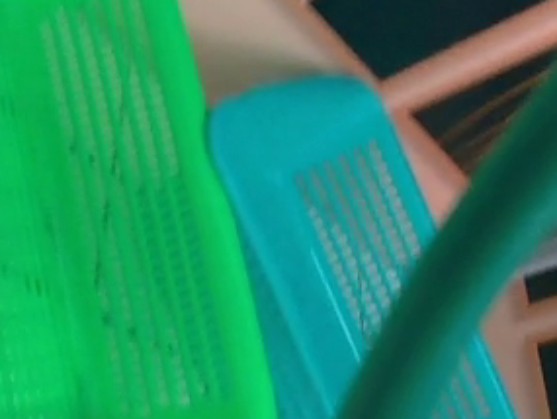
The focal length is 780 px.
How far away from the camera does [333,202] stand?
2.174 feet

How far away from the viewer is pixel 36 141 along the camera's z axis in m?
0.448

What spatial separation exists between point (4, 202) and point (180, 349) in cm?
12.4

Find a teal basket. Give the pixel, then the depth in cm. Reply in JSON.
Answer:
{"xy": [352, 251], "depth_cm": 66.4}

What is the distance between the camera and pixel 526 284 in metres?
0.793

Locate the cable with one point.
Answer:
[460, 288]

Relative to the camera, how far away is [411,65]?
0.616 metres

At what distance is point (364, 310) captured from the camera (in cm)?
66.6

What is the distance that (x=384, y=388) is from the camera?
0.045m

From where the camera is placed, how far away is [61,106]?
45.4 cm

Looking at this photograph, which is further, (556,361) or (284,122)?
(556,361)

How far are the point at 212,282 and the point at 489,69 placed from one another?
33.4cm

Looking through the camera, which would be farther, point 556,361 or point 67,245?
point 556,361

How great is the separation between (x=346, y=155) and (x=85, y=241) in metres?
0.279

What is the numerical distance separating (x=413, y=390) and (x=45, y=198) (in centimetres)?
41.8

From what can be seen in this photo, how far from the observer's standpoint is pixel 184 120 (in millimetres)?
421

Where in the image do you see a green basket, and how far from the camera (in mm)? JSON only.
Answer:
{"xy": [190, 212], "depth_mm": 411}

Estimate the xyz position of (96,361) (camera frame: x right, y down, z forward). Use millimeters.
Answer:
(-98, 82, 416)

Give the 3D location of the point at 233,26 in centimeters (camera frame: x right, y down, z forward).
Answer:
(-3.3, -13.5, 58.4)

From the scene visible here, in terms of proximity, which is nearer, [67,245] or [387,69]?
[67,245]
